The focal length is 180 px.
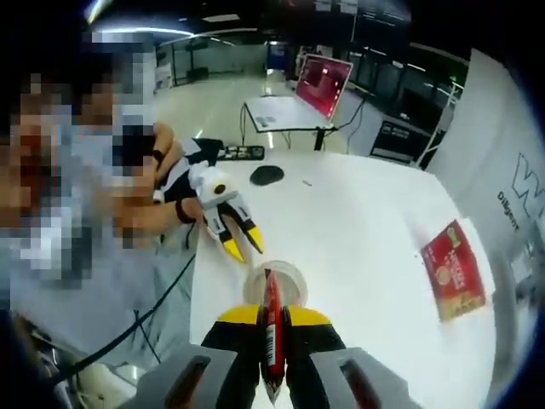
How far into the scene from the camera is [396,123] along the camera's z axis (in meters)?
1.506

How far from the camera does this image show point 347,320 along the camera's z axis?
298mm

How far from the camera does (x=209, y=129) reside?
219.2 cm

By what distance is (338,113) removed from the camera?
7.661ft

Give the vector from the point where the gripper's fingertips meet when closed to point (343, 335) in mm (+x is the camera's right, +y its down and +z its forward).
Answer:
(125, 168, 153)

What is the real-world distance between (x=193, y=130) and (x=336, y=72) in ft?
7.762

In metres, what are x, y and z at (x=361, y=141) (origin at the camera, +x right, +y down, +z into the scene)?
(1.144, -1.042, 1.975)

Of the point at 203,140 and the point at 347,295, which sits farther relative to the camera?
the point at 203,140

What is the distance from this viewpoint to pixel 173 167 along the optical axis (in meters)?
0.680

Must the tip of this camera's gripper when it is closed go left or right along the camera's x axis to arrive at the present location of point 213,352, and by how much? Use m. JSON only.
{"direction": "left", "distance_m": 0.034}

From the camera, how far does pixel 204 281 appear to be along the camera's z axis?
0.329 meters

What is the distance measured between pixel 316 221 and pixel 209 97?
3.982 m

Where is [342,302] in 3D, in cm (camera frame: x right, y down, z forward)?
(14.1, 16.7, 32.1)

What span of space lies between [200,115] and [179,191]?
264.1 cm

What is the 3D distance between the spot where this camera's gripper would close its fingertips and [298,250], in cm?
26.4

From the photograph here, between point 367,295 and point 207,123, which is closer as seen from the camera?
point 367,295

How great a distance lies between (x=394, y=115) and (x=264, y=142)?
1.623 m

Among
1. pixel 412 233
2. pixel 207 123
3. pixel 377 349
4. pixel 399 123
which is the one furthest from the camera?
pixel 207 123

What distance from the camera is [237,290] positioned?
326mm

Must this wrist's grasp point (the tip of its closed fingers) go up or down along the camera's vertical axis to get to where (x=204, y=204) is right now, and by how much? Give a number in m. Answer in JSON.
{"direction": "up", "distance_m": 0.087}

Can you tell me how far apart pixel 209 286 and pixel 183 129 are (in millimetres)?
2702

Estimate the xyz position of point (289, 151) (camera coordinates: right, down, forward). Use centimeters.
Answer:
(5.7, -25.5, 62.2)

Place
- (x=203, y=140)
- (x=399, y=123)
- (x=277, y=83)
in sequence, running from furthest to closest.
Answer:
1. (x=277, y=83)
2. (x=399, y=123)
3. (x=203, y=140)

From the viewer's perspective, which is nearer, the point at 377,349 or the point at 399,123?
the point at 377,349

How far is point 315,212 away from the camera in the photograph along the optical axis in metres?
0.457

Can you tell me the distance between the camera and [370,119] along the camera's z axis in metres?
1.698

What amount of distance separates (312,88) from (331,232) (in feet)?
1.797
